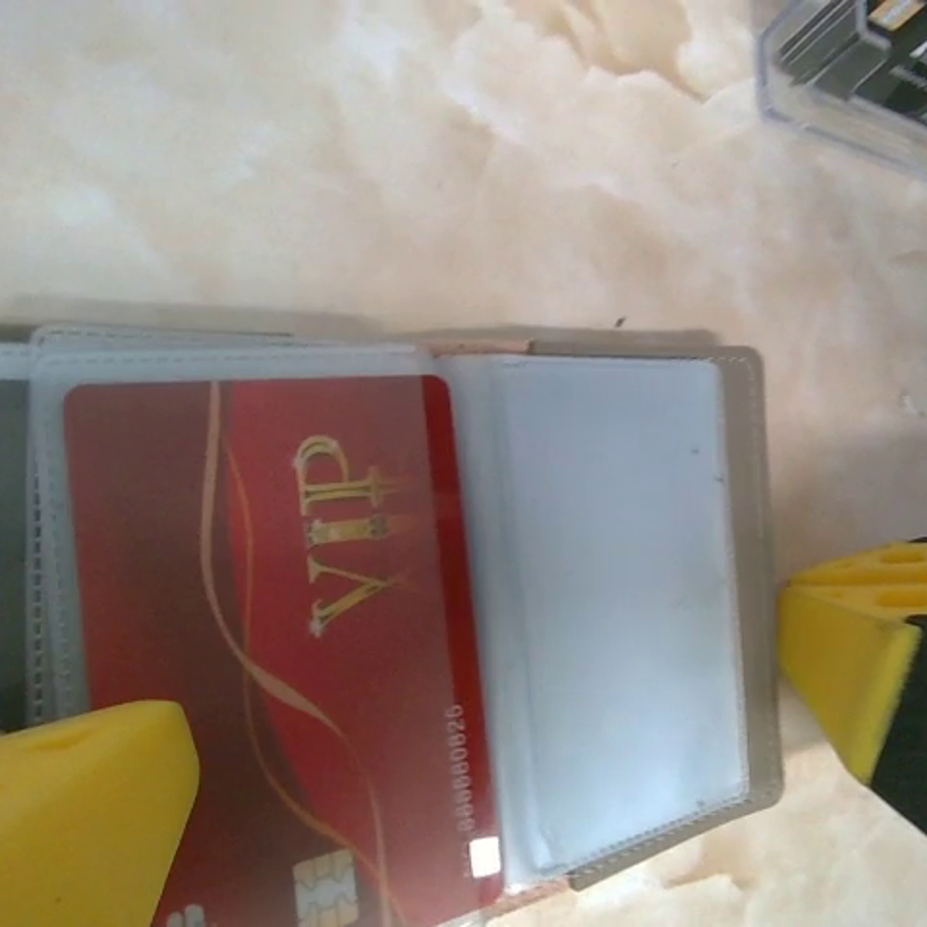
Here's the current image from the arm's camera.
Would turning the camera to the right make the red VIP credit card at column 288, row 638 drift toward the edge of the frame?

yes

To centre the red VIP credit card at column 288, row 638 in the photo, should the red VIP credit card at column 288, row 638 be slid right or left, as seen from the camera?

right

